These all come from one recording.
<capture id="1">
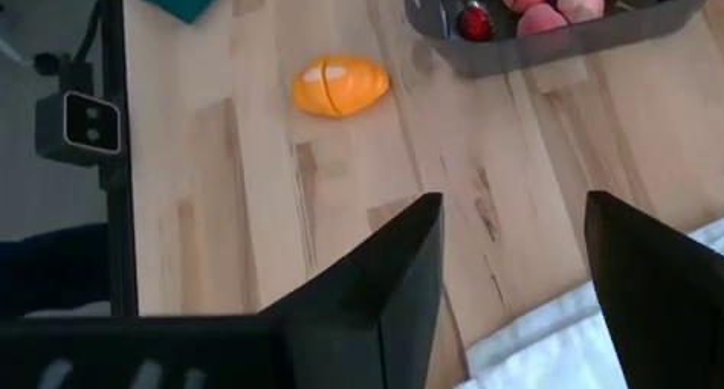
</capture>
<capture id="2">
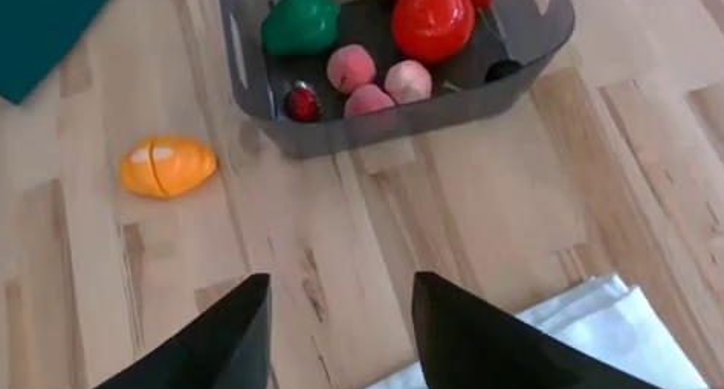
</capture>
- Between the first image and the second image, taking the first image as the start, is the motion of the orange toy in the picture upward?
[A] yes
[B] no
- [B] no
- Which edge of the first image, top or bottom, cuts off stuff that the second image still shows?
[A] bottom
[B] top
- [B] top
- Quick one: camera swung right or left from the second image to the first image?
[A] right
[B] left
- [B] left
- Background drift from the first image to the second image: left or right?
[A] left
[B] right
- [A] left
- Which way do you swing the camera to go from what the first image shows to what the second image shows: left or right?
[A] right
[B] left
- [A] right
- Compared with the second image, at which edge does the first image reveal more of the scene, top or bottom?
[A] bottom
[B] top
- [A] bottom
